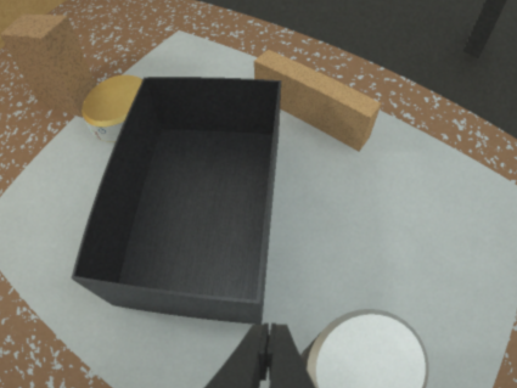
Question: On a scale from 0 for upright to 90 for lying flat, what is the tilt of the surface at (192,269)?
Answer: about 90°

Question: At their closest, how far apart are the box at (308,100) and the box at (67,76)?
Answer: about 20.6 cm

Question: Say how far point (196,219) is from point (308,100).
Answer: about 16.9 cm

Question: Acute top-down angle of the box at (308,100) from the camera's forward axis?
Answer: about 51°

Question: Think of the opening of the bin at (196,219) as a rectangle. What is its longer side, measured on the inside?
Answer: about 20.0 cm

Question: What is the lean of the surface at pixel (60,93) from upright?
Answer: about 0°

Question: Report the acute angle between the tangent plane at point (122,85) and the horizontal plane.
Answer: about 0°

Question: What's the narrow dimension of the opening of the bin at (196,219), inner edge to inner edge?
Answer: about 13.2 cm

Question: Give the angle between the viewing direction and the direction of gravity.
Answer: about 31°

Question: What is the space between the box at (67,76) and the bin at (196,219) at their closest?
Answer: about 11.6 cm

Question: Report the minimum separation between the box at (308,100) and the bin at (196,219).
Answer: about 3.3 cm

